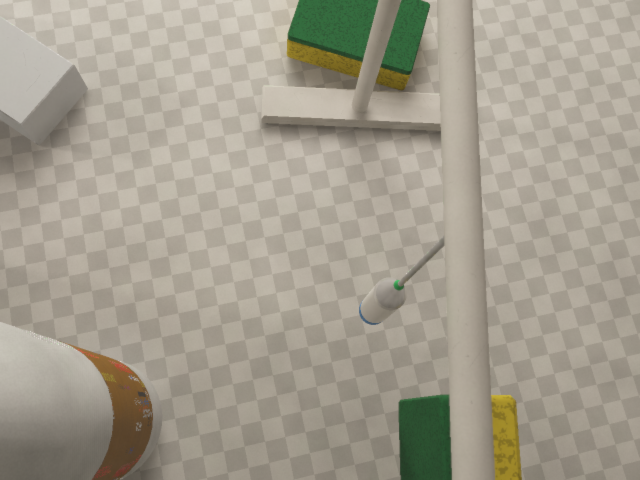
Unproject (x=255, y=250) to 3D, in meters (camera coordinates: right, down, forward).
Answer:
(-0.051, 0.008, 0.520)

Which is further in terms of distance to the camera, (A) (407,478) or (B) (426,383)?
(B) (426,383)

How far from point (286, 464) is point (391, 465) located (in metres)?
0.08

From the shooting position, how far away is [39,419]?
0.810 ft

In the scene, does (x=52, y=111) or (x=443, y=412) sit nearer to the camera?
(x=443, y=412)

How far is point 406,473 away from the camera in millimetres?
303

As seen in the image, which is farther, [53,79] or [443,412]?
[53,79]

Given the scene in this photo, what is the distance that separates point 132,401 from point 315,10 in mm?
337

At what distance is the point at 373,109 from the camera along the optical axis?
544mm

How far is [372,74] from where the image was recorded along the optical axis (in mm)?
481

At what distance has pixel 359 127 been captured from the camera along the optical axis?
1.811ft

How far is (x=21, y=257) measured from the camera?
0.51 meters

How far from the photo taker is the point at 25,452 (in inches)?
9.47

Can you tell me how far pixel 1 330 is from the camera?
0.26 metres

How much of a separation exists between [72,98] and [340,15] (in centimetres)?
22.6

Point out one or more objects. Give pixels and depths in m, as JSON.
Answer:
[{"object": "sponge", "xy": [347, 33], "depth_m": 0.535}]

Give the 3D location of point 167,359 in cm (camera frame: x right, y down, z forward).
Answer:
(-11.4, 8.9, 49.4)

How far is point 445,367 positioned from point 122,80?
1.145 ft
